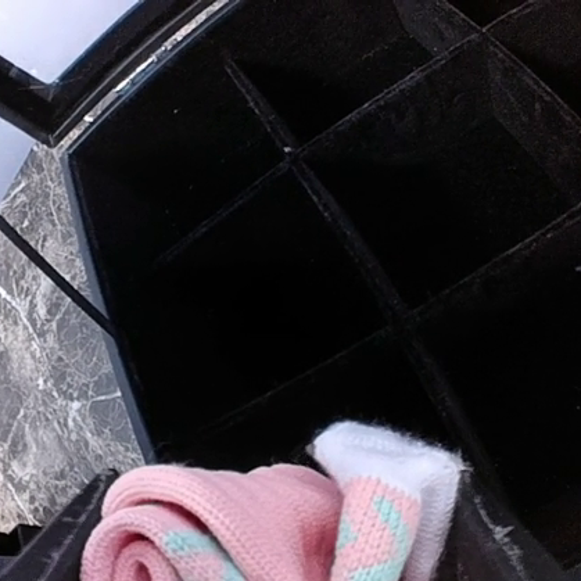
For the fingers to line up with the black organizer box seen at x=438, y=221, the hand should shift 0.063 m right.
